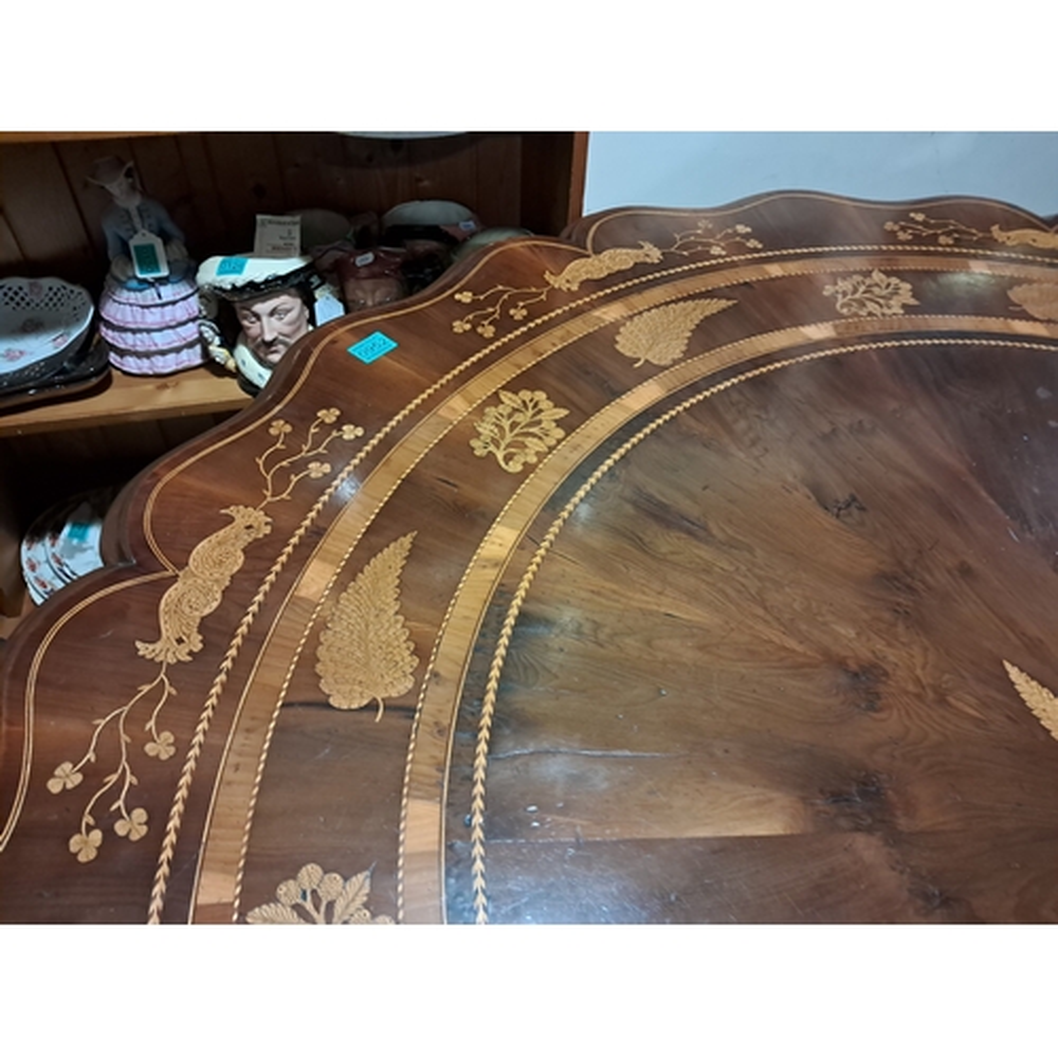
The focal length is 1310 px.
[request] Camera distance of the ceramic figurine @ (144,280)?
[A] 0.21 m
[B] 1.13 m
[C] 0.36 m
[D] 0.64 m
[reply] [B] 1.13 m
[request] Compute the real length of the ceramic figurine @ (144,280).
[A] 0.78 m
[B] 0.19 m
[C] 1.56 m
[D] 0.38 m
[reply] [B] 0.19 m
